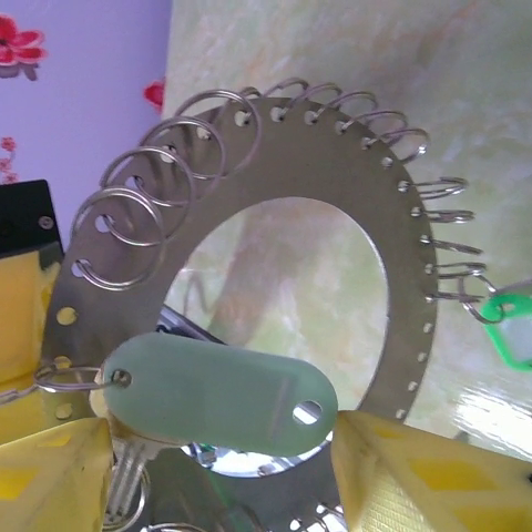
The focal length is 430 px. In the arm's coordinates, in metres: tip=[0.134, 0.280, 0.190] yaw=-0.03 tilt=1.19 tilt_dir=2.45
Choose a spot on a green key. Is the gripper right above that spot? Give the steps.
Green key: at (190, 390)
Going straight down, the gripper lands at: (221, 435)
Offset right in the picture ≈ 0.005 m (as if seen from straight overhead; perspective puts the point's pixel left of the landing spot)
Offset up in the picture ≈ 0.010 m
Picture right, in the arm's axes = (cos(yaw), sin(yaw)) = (cos(-0.03), sin(-0.03)) = (1.000, -0.030)
Picture up, in the arm's axes = (-sin(yaw), cos(yaw)) = (0.030, 1.000)
Move = offset right × picture right + offset up × picture up = 0.005 × (1.000, -0.030) + 0.010 × (0.030, 1.000) = (0.005, 0.010) m
Target = tip + move = (0.134, 0.280) + (0.005, 0.010) = (0.139, 0.290) m
Distance to move = √(0.005² + 0.010²) = 0.011 m
Lined up (within 0.02 m)? 0.011 < 0.02, so yes
